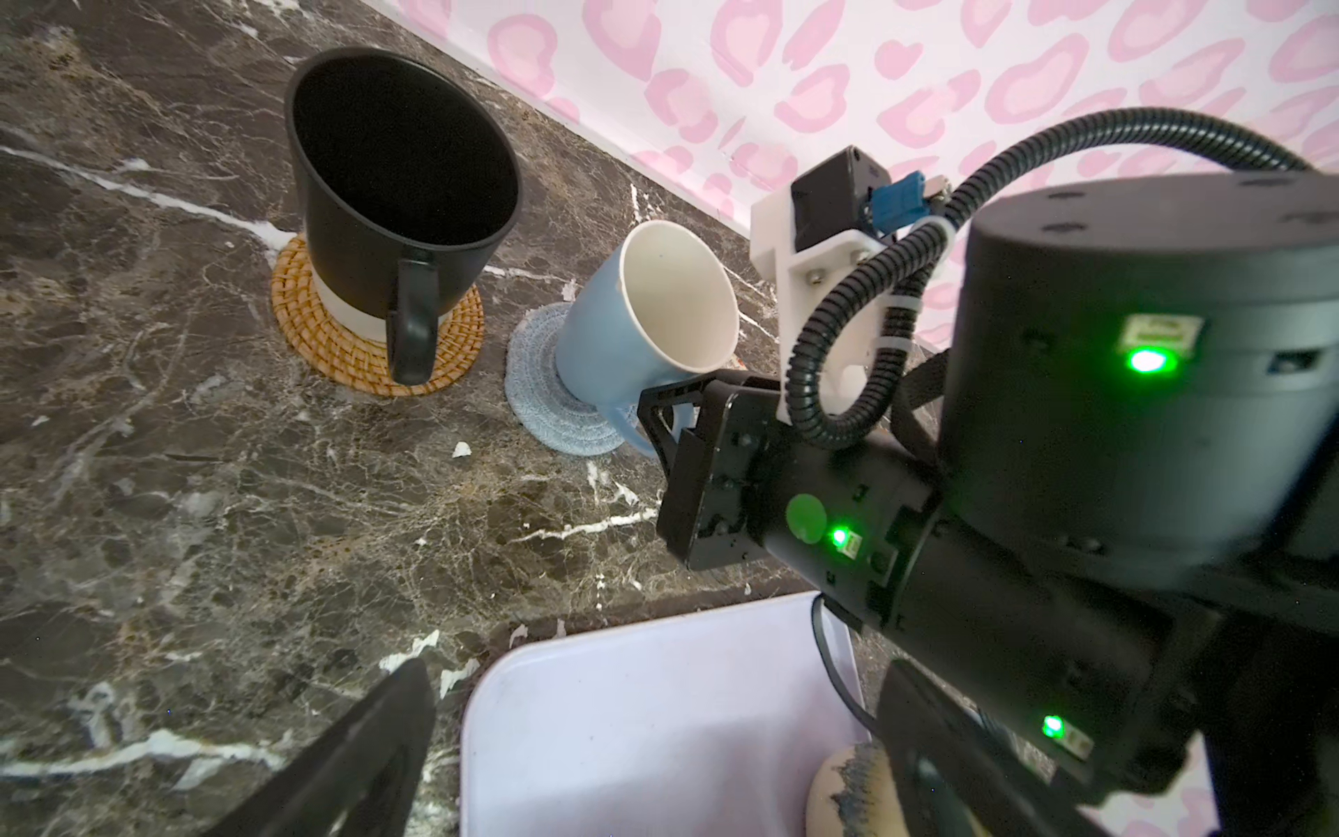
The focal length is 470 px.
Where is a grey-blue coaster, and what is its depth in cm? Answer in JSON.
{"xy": [565, 423], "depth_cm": 31.1}
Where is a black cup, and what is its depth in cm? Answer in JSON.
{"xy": [383, 236], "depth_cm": 17.4}
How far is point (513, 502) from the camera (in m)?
0.280
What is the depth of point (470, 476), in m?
0.270
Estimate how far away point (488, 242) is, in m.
0.196
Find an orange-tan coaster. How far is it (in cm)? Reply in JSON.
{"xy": [346, 358], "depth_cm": 24.8}
